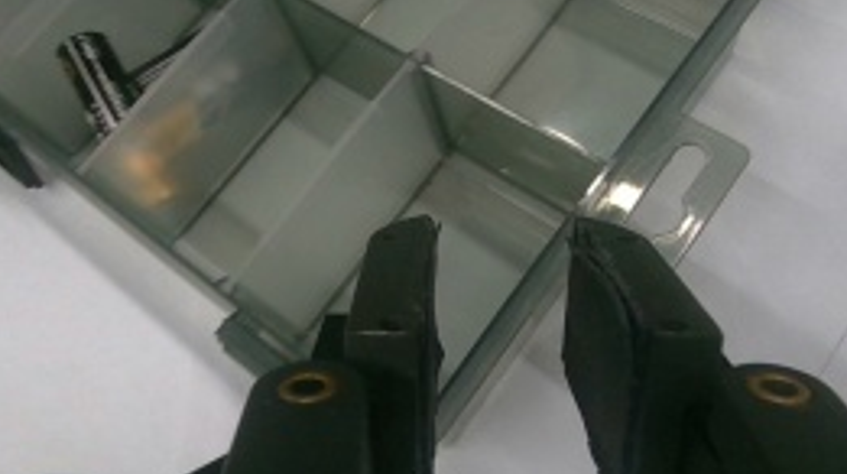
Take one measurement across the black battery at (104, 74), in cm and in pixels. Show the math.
Physical size: about 1.3 cm
Edge pixels: (77, 92), (121, 65)
Size in pixels = sqrt((121 - 77)^2 + (92 - 65)^2) = 52 px
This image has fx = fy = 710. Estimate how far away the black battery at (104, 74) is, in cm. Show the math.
Depth = focal length * physical size / size in pixels = 710 * 1.3 / 52 = 17.8 cm
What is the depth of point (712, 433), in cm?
7.0
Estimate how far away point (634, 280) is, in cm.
8.2
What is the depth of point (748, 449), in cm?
6.3
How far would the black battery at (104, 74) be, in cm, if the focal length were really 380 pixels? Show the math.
Depth = focal length * physical size / size in pixels = 380 * 1.3 / 52 = 9.5 cm
